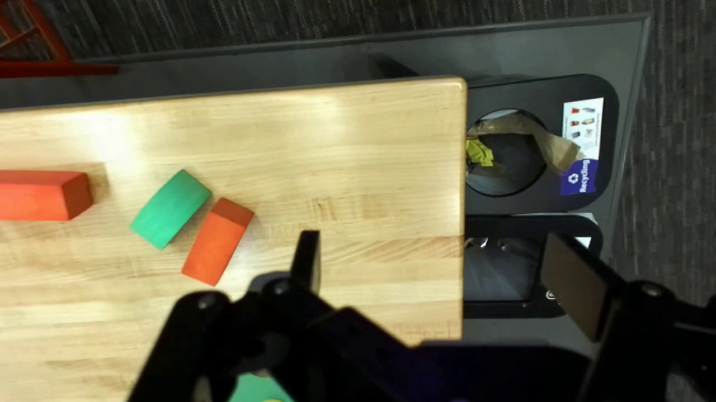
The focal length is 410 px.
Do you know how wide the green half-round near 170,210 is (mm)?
Approx. 37 mm.
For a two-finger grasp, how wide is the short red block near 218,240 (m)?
Approx. 0.036 m.
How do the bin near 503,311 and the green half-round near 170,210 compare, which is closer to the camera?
The green half-round.
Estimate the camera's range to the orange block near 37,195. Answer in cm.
Approx. 36.4 cm.
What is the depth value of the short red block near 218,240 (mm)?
Approx. 378 mm.
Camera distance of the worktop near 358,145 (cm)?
Approx. 38.3 cm.
